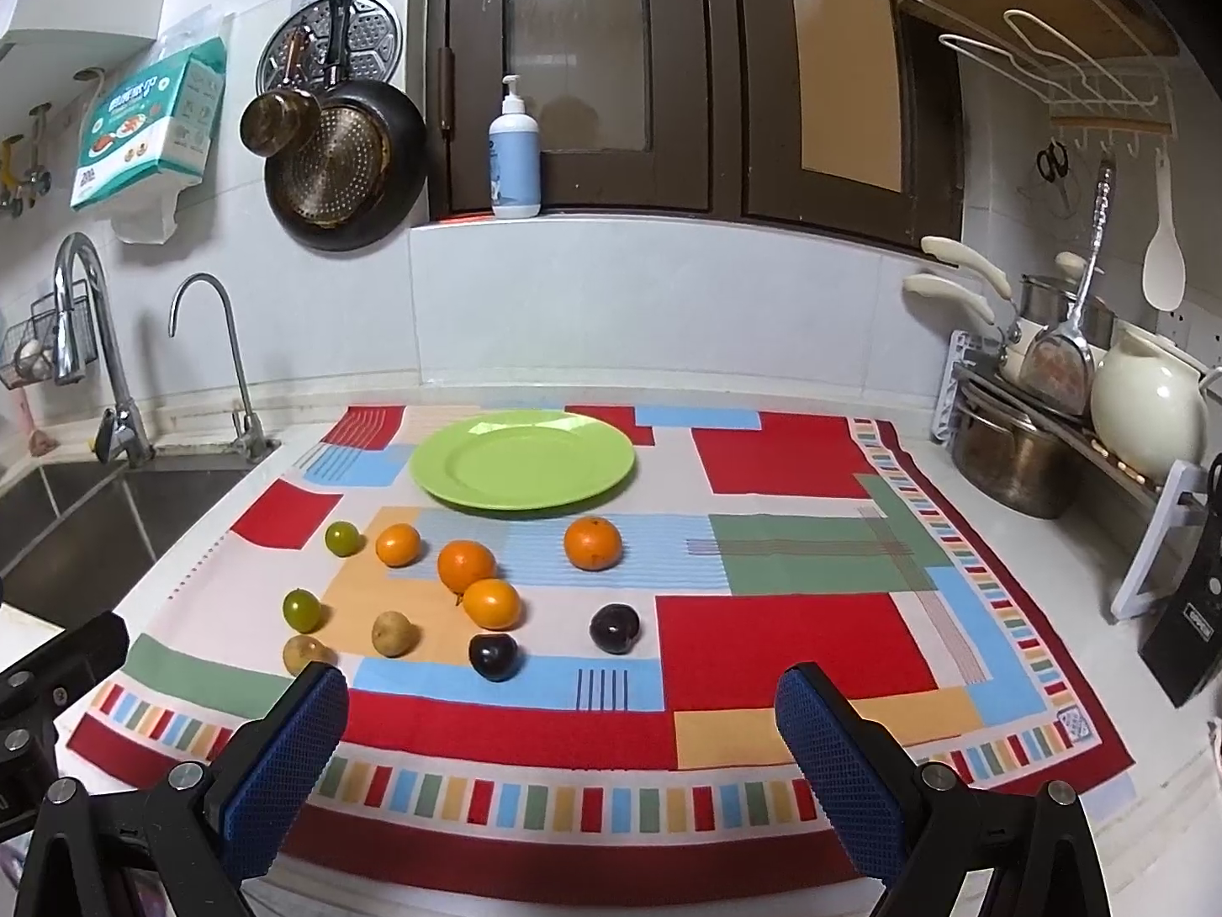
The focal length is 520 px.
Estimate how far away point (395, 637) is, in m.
0.298
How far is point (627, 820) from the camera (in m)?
0.213
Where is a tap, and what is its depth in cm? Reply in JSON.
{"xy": [123, 427], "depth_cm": 58.5}
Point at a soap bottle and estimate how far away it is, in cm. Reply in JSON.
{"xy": [515, 146], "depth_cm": 49.1}
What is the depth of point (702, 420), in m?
0.612
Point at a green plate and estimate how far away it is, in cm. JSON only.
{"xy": [510, 461], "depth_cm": 53.1}
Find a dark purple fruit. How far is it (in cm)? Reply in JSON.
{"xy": [613, 628], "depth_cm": 30.1}
